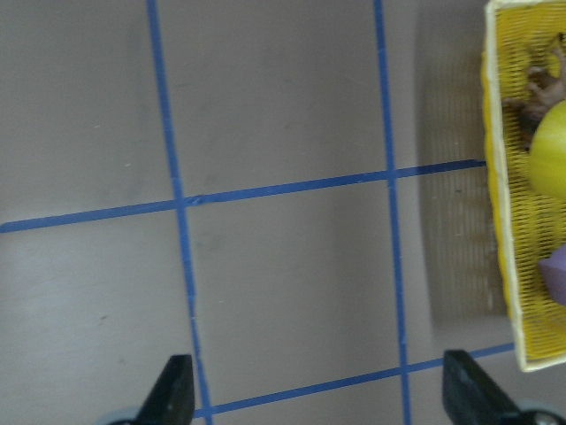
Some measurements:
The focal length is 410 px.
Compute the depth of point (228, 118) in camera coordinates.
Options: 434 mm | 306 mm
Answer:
434 mm
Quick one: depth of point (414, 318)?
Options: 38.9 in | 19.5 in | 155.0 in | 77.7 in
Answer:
19.5 in
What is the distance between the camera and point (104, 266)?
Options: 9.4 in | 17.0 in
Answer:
17.0 in
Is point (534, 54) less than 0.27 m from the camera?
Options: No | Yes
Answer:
No
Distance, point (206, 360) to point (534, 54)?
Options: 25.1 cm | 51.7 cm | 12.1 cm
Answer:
51.7 cm
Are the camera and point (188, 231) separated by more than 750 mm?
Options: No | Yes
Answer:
No
